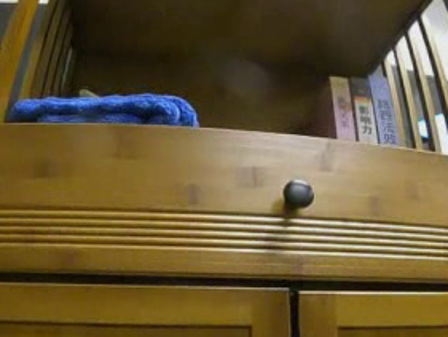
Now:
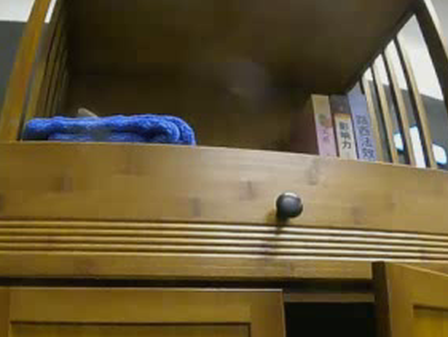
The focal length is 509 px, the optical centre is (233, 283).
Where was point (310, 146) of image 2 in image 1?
[326, 130]
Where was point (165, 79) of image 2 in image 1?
[176, 60]
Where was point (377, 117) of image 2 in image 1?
[400, 102]
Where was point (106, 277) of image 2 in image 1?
[90, 271]
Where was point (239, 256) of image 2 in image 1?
[242, 250]
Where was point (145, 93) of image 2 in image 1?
[158, 76]
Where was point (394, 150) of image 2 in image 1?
[418, 138]
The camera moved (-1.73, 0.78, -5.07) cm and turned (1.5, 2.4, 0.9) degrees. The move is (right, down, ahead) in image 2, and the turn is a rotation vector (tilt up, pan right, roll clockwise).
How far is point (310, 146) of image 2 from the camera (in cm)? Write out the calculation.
Match in image 1: (326, 130)
Lens distortion: too large to triangulate
Depth by eye ≈ 87.1 cm
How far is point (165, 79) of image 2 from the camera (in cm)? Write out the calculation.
Match in image 1: (176, 60)
Lens distortion: too large to triangulate
Depth by eye ≈ 94.5 cm
